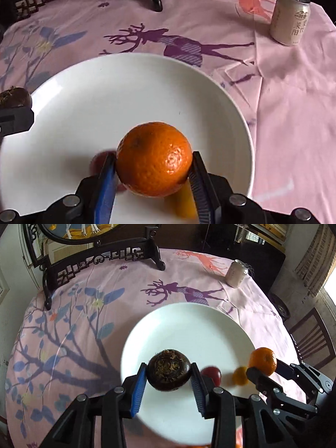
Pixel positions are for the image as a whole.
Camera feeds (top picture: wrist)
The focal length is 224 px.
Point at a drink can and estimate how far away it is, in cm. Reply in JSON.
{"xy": [291, 18], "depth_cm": 29.8}
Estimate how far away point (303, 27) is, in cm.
30.8
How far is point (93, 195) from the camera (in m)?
0.080
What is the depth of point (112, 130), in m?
0.241
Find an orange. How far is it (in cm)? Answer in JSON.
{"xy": [155, 159], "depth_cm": 10.2}
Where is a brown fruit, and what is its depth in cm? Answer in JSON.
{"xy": [11, 97], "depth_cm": 16.2}
